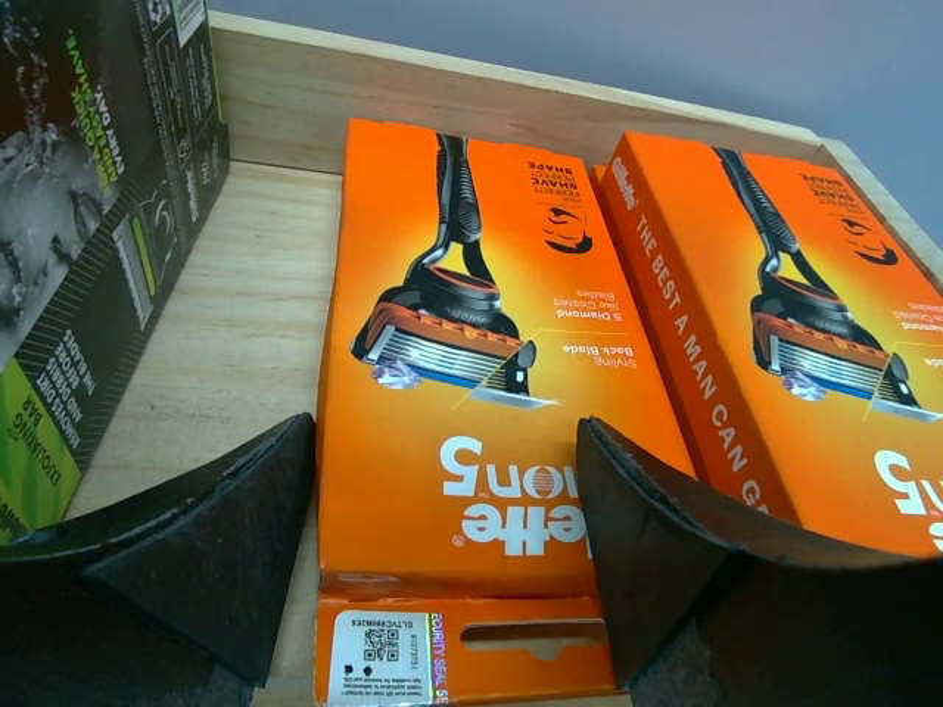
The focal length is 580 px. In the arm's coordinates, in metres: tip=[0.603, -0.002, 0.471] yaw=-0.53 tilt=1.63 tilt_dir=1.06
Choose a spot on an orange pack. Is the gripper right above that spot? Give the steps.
Orange pack: pixel (486, 330)
Going straight down, the gripper lands at: (449, 426)
Offset right in the picture ≈ 0.008 m
Offset up in the picture ≈ 0.029 m
Picture right, in the arm's axes = (cos(yaw), sin(yaw)) = (cos(-0.53), sin(-0.53)) = (0.863, -0.506)
Picture up, in the arm's axes = (-sin(yaw), cos(yaw)) = (0.506, 0.863)
Move = offset right × picture right + offset up × picture up = 0.008 × (0.863, -0.506) + 0.029 × (0.506, 0.863) = (0.022, 0.021) m
New position = tip + move = (0.603, -0.002) + (0.022, 0.021) = (0.625, 0.019) m
Length of the move = √(0.022² + 0.021²) = 0.030 m
Lined up (within 0.02 m)? 0.030 ≥ 0.02, so no
